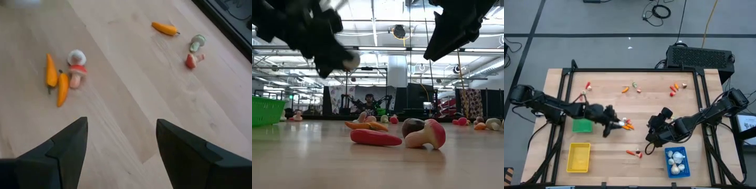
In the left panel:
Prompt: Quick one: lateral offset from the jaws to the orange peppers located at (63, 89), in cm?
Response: 7.7 centimetres to the left.

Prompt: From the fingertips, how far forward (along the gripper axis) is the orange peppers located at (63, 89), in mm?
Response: 141 millimetres.

